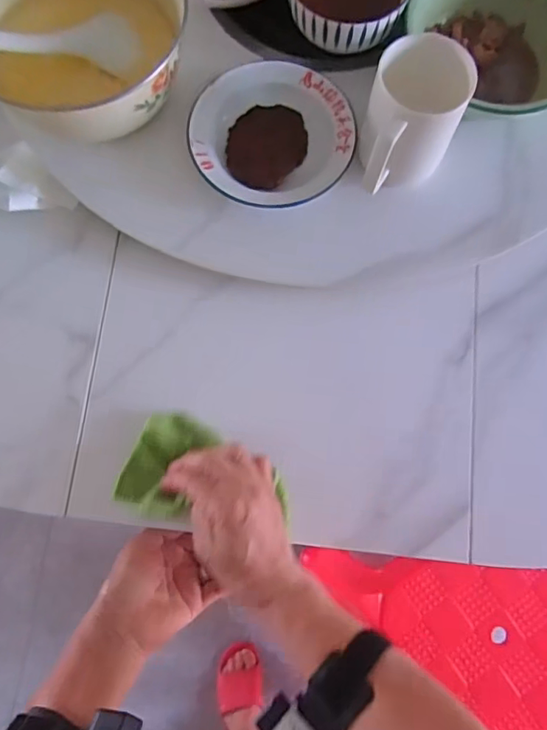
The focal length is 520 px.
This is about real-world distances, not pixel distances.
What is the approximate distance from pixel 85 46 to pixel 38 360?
29.4 centimetres

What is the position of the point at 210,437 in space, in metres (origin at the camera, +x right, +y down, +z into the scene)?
(-0.057, 0.066, 0.474)

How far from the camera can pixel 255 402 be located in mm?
501

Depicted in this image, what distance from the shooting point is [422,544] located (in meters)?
0.463

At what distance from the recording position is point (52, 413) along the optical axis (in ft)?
1.585

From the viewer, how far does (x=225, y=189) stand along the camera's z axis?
48.8cm

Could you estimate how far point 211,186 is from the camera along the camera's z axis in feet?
1.598

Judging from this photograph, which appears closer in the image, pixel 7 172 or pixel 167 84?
pixel 167 84

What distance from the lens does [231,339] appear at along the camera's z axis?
504mm

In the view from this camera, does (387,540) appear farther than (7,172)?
No

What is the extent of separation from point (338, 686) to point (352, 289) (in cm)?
32.7

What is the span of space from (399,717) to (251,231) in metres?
0.400

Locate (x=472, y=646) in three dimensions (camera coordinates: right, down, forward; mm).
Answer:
(287, 405, 749)

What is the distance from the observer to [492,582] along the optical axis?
76.2 centimetres

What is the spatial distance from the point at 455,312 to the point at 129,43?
1.324 feet

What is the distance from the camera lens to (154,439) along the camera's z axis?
465mm

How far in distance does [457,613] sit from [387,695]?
49.0 cm

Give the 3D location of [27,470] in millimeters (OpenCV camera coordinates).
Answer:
(-224, 96, 473)

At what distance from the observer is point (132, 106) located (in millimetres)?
451

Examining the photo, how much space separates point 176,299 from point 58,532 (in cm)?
91.0
